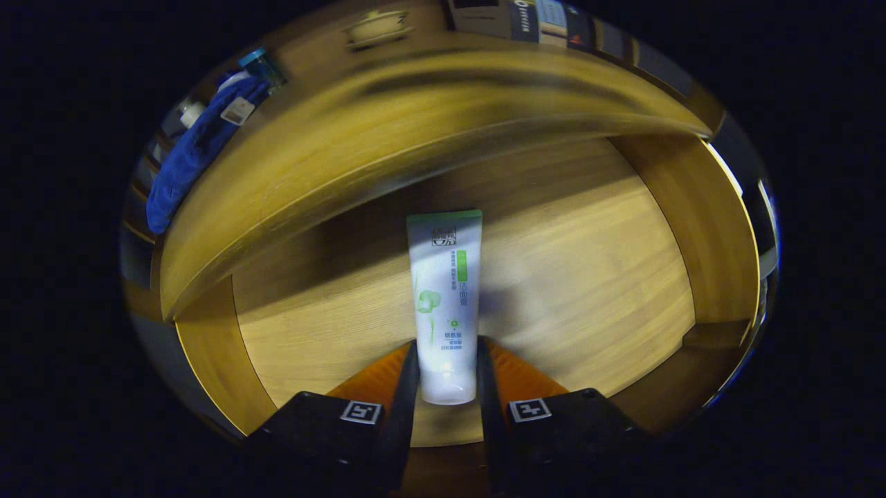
To grasp the white squeeze tube, what opening width is needed? Give it in mm.
~39 millimetres

The white squeeze tube — depth? Give it in mm.
~133 millimetres

